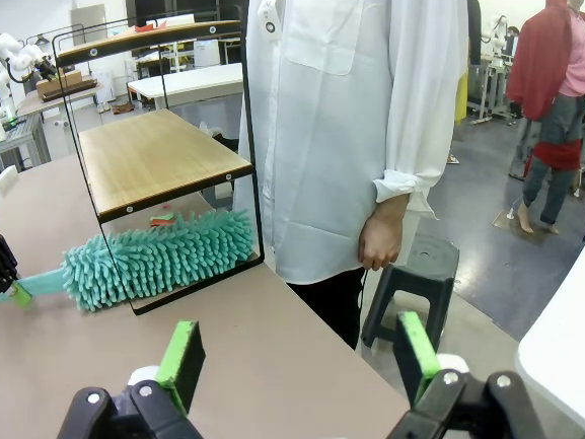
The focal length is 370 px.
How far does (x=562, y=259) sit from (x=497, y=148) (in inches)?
69.63

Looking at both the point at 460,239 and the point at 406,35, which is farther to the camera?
the point at 460,239

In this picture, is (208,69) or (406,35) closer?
(406,35)

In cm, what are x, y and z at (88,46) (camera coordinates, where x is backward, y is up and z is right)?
(-28.9, 17.0, -19.7)

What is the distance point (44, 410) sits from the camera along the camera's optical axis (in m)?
0.319

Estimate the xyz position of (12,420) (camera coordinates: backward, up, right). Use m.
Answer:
(-0.296, -0.243, -0.336)

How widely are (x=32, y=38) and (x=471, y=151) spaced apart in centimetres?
666.3

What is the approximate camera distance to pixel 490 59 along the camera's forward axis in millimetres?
3594

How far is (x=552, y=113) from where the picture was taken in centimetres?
162.9

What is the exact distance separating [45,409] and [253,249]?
38.4 centimetres

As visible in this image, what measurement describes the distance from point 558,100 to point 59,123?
488.4 cm

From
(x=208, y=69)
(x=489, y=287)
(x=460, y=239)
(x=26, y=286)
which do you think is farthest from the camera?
(x=208, y=69)

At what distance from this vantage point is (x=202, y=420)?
0.337m

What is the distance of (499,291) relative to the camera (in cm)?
160.1

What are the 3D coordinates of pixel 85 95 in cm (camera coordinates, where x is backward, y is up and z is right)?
(-192.6, 77.2, -127.9)

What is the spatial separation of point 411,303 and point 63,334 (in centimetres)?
137.6

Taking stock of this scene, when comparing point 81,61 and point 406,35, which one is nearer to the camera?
point 81,61

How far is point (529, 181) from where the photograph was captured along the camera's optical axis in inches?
74.74

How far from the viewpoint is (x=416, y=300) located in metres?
1.512

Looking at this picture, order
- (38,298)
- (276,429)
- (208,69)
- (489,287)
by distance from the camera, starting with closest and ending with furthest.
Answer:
(276,429) < (38,298) < (489,287) < (208,69)

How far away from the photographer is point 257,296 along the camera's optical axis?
1.633 ft

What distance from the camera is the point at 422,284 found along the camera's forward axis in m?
1.197

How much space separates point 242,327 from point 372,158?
0.321 meters
